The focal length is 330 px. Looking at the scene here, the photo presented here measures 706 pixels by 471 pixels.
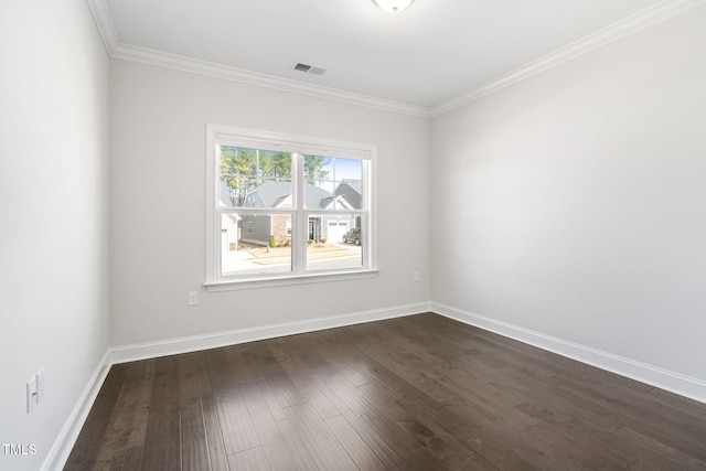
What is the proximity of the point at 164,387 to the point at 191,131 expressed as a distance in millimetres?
2230

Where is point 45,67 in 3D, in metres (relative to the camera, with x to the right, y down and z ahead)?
(-1.41, -0.77, 1.51)

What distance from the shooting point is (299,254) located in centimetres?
372

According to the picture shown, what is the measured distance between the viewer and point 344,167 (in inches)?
158

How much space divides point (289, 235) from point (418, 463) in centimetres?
258

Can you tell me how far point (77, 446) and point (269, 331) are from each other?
181 cm

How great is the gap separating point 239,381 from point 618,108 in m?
3.69

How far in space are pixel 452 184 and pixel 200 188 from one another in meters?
2.94

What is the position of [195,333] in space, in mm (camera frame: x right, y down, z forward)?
(-1507, 941, 3154)

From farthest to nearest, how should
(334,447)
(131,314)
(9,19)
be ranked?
1. (131,314)
2. (334,447)
3. (9,19)

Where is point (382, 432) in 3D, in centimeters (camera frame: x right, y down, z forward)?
(17, 114, 190)

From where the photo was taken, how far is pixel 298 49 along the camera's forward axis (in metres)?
2.91

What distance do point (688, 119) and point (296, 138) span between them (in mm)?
3252

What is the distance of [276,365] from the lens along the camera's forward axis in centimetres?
282

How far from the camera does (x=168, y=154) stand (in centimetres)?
304

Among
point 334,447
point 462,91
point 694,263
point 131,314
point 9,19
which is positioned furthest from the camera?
point 462,91

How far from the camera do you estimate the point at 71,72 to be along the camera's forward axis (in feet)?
6.13

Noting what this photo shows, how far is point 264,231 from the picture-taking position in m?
3.58

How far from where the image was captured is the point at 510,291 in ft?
11.5

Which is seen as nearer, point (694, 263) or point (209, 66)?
point (694, 263)

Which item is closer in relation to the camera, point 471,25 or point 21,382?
point 21,382

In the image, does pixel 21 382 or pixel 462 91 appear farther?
pixel 462 91

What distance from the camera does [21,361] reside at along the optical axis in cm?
128
